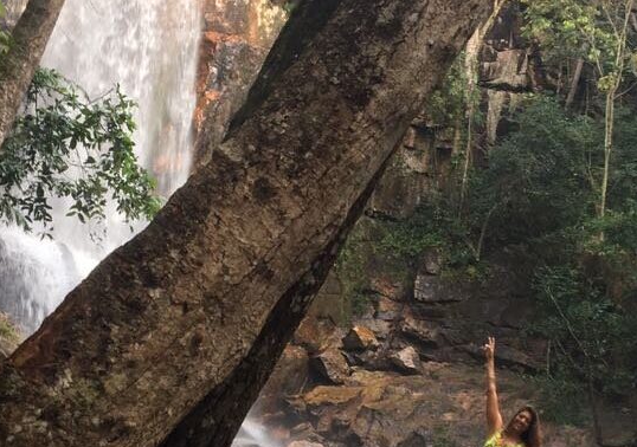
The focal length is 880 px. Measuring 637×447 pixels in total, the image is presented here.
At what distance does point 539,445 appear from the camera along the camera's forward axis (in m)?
6.14

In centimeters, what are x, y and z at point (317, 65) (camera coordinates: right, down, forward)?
(0, -51, 290)

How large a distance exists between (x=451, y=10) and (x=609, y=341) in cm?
1587

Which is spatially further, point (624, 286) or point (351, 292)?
point (351, 292)

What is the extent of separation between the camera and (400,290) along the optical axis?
23.0 m

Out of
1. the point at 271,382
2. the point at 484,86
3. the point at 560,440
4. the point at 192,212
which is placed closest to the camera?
the point at 192,212

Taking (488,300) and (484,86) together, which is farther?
(484,86)

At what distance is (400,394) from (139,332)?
16352mm

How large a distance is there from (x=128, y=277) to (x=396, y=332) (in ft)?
63.8

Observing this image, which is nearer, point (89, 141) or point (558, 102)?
point (89, 141)

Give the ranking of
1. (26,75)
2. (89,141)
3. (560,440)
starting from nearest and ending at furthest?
(26,75) → (89,141) → (560,440)

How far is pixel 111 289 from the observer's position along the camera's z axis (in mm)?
2593

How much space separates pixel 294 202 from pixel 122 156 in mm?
8874

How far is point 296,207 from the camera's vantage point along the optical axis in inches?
108

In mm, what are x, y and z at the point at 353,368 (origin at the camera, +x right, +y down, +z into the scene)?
(825, 3419, 20534)

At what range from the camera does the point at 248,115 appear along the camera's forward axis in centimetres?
318

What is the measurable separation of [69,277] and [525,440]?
1348cm

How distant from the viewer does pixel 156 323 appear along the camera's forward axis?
8.39ft

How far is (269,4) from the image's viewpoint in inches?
1064

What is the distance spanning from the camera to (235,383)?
3126 mm

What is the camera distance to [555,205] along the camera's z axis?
21767 millimetres

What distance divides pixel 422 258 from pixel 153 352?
2083cm

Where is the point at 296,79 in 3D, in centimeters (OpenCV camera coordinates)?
(-7, -47, 290)
